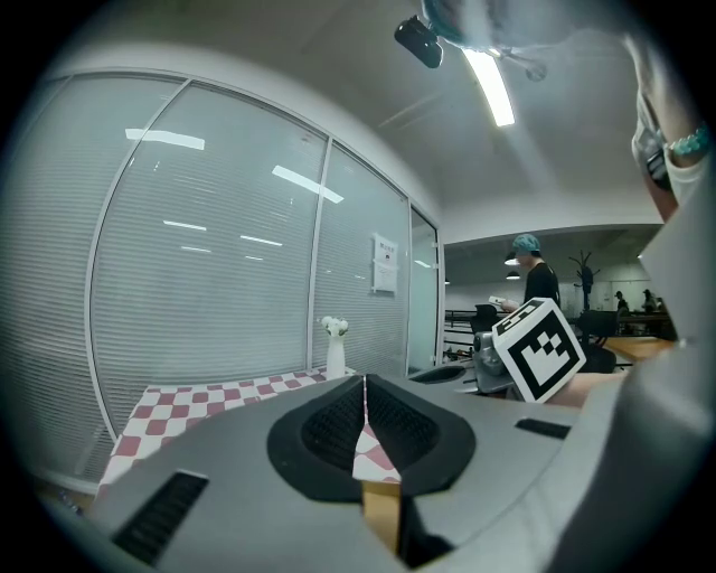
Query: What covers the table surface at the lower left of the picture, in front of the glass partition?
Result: It is a red and white checkered tablecloth.
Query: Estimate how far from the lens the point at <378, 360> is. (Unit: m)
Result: around 1.3 meters
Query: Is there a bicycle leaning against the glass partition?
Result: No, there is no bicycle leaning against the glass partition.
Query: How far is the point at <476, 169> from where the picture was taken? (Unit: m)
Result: around 2.2 meters
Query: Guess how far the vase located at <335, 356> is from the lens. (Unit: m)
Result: around 0.8 meters
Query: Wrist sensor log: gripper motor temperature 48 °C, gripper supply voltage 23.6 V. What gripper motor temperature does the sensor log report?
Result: 48 °C
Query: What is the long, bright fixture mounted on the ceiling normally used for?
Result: Lighting the room
